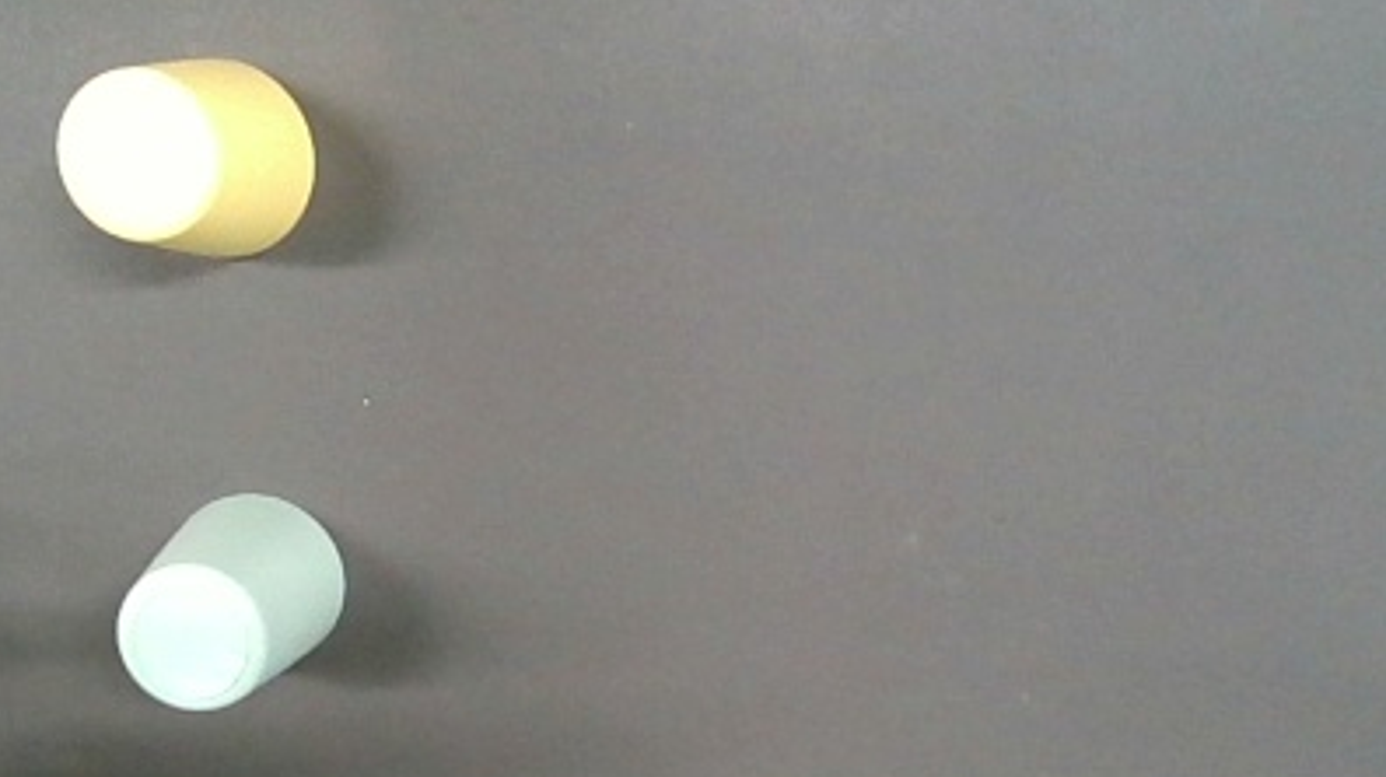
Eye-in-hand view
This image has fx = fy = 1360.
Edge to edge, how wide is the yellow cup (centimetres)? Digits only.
6.3
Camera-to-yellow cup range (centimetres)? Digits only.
45.1
